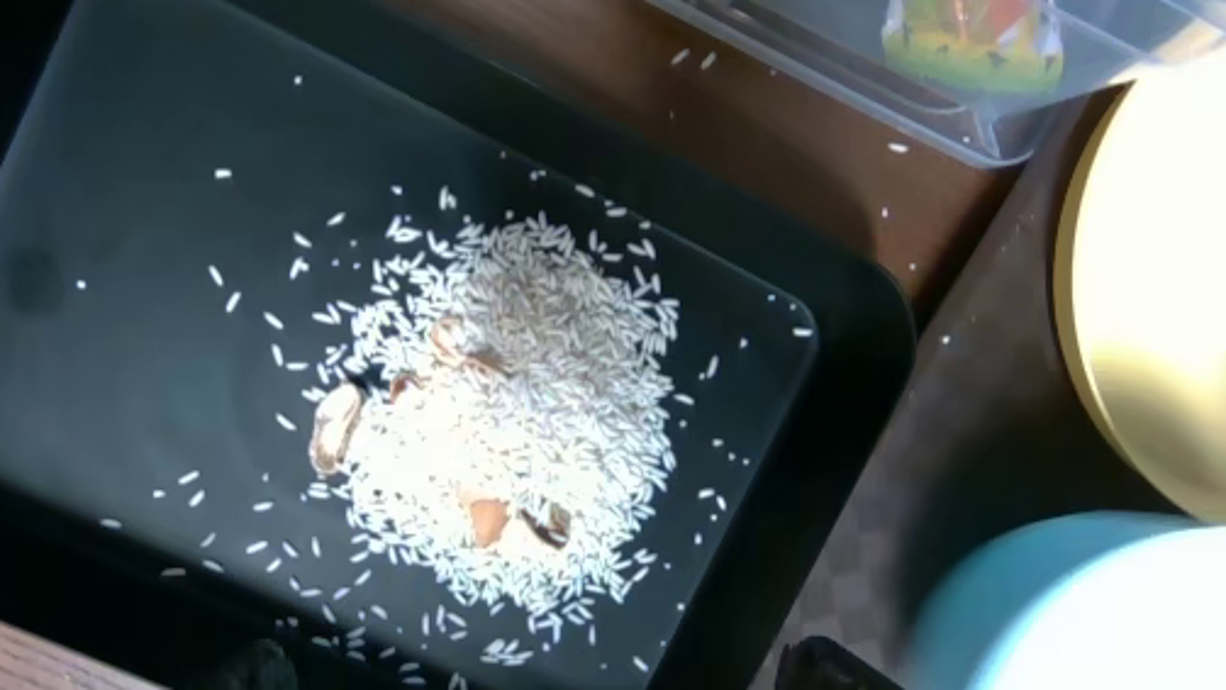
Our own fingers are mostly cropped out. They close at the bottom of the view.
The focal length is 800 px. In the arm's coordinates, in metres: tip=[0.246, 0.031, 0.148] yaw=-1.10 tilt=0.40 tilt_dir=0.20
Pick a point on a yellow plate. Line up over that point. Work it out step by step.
Yellow plate: at (1178, 281)
Going straight down, the gripper lands at: (474, 473)
Gap right in the picture ≈ 0.237 m
Gap up in the picture ≈ 0.064 m
Picture right, in the arm's axes = (cos(yaw), sin(yaw)) = (cos(-1.10), sin(-1.10)) = (0.454, -0.891)
Picture up, in the arm's axes = (-sin(yaw), cos(yaw)) = (0.891, 0.454)
Move = gap right × picture right + gap up × picture up = 0.237 × (0.454, -0.891) + 0.064 × (0.891, 0.454) = (0.165, -0.182) m
New position = tip + move = (0.246, 0.031) + (0.165, -0.182) = (0.411, -0.151) m
Length of the move = √(0.165² + (-0.182)²) = 0.246 m
Already lined up (within 0.02 m)? 0.246 ≥ 0.02, so no
